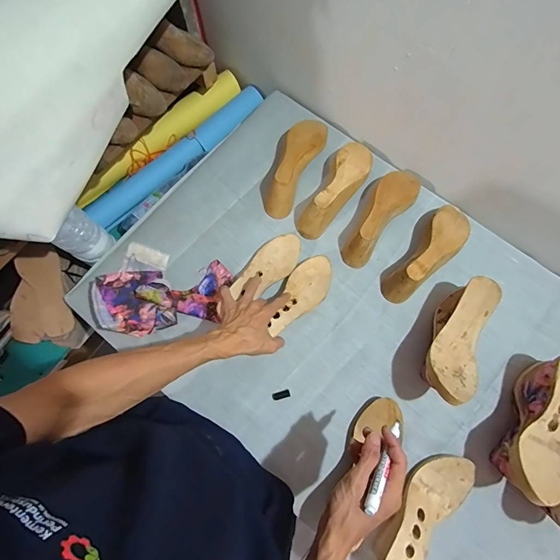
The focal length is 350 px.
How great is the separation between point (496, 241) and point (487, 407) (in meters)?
0.362

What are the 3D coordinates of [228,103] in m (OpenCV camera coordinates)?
(-0.138, -0.479, 0.953)

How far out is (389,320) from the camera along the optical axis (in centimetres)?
72.0

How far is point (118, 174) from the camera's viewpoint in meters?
0.935

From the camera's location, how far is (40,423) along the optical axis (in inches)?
12.73

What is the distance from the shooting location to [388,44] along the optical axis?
1.975 feet

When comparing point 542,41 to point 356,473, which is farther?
point 542,41

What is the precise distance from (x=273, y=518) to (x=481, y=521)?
397 millimetres

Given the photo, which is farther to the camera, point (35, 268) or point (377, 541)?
point (35, 268)

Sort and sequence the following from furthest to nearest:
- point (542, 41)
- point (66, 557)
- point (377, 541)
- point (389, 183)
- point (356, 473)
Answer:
1. point (389, 183)
2. point (377, 541)
3. point (542, 41)
4. point (356, 473)
5. point (66, 557)

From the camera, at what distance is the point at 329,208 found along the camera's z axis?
715 millimetres

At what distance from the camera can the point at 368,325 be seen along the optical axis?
716 mm

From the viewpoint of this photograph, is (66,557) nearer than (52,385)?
Yes

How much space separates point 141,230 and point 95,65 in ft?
1.050

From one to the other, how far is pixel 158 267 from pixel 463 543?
0.769 meters

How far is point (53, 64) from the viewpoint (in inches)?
19.42

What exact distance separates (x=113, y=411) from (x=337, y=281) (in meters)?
0.475

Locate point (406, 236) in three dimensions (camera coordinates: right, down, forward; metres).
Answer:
(0.279, -0.097, 0.773)

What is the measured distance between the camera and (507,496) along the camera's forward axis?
638 mm

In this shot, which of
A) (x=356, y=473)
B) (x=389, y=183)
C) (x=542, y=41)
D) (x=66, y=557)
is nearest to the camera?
(x=66, y=557)

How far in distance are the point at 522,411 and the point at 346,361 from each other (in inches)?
12.61

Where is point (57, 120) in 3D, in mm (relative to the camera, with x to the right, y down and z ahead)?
(-333, -239, 526)

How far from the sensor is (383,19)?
580 mm
